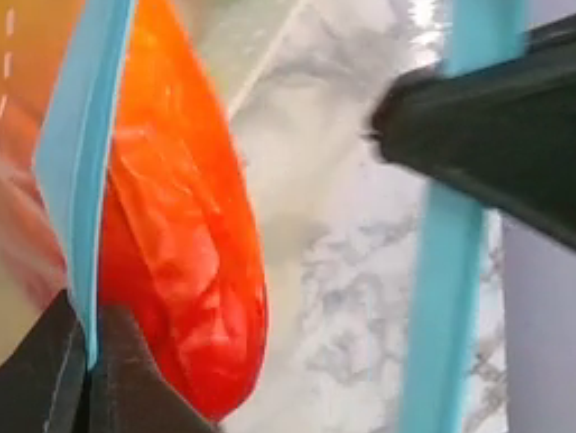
measured depth of pixel x=3, y=402: 92 millimeters.
distance camera to pixel x=543, y=131: 179 millimeters.
direct distance pixel x=395, y=185–pixel x=339, y=416: 193 millimeters.
